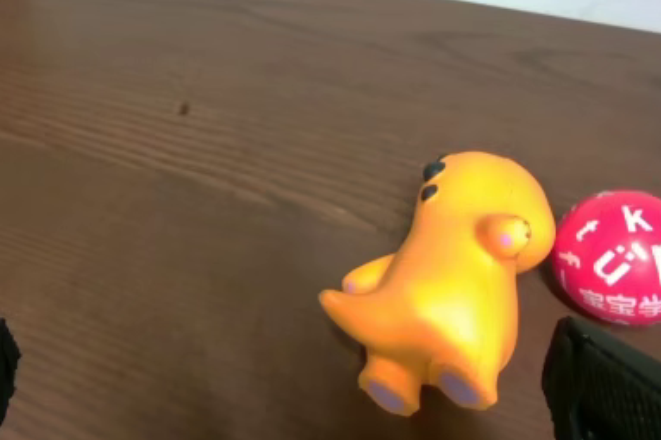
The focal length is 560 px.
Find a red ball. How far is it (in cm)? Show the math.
Location: (629, 249)
Edge pixels: (627, 192), (627, 323)
Apparent size = 323 - 192 = 131 px
Actual size ≈ 6.0 cm
Distance = focal length · actual size / apparent size = 560 · 6.0 / 131 = 25.6 cm
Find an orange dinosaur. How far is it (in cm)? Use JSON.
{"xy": [425, 306], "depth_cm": 21.0}
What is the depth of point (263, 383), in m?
0.248
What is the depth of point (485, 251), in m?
0.228
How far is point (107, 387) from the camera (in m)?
0.244
